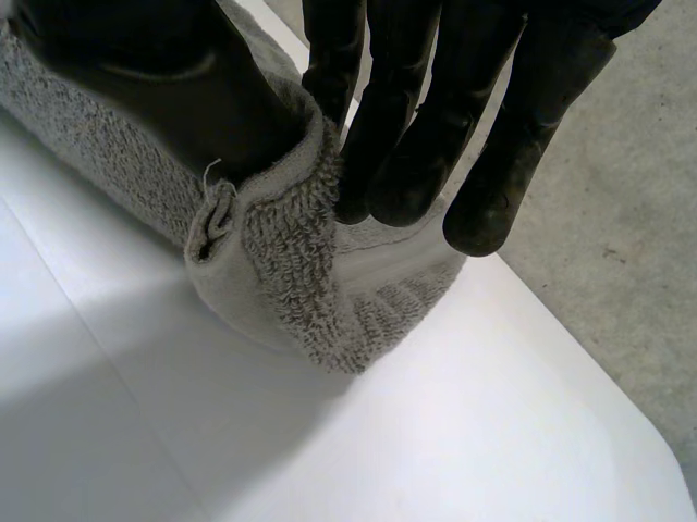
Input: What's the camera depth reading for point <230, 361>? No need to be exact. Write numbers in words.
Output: one hundred seventy-six millimetres
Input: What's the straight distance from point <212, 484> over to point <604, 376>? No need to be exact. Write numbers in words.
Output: five hundred fifty-four millimetres
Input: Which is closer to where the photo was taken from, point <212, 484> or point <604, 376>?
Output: point <212, 484>
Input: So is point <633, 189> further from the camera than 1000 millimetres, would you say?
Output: nope
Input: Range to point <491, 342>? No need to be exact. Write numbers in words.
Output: three hundred seventy-six millimetres
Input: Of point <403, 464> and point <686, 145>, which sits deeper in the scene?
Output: point <686, 145>
